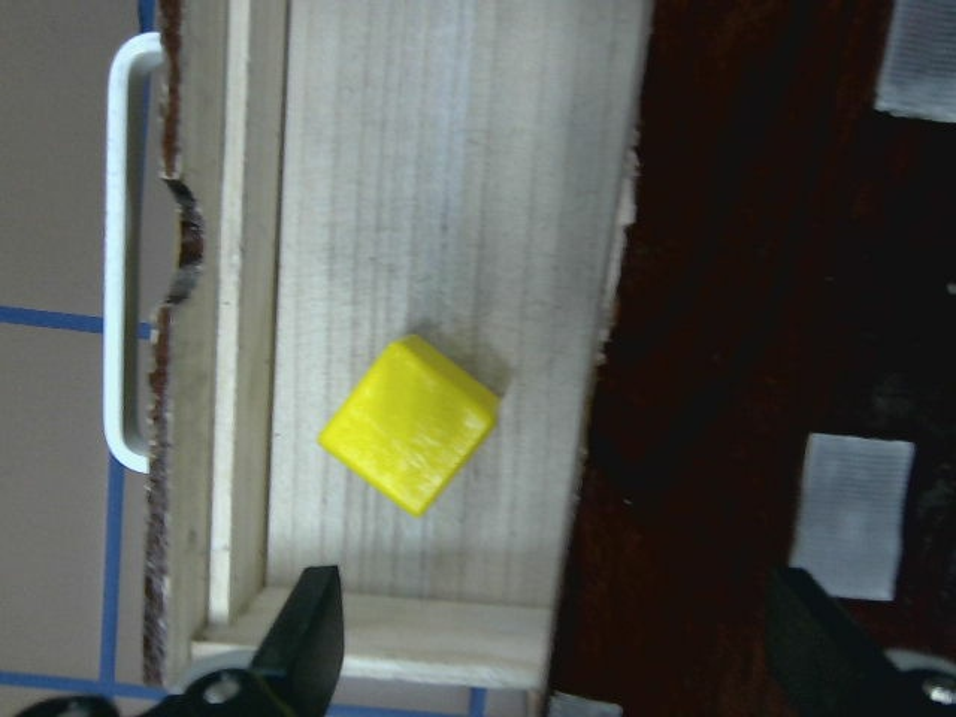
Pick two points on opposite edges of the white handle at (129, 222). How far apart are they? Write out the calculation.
True span: about 16.1 cm
Endpoints: (122, 461), (136, 36)
Span in the image = sqrt((136 - 122)^2 + (461 - 36)^2) = 425 px
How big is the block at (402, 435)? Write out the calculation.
True span: about 5.7 cm
Endpoints: (368, 480), (456, 366)
Span in the image = sqrt((456 - 368)^2 + (480 - 366)^2) = 144 px
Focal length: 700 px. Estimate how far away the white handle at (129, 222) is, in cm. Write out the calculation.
Depth = focal length * true span / span in the image = 700 * 16.1 / 425 = 26.5 cm
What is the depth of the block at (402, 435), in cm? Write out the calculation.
Depth = focal length * true span / span in the image = 700 * 5.7 / 144 = 27.7 cm
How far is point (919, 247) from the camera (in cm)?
21.3
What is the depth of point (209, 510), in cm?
27.2
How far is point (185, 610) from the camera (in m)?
0.263
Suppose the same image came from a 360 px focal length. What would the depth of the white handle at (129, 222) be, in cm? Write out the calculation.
Depth = focal length * true span / span in the image = 360 * 16.1 / 425 = 13.6 cm
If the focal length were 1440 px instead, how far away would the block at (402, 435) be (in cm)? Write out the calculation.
Depth = focal length * true span / span in the image = 1440 * 5.7 / 144 = 57.0 cm
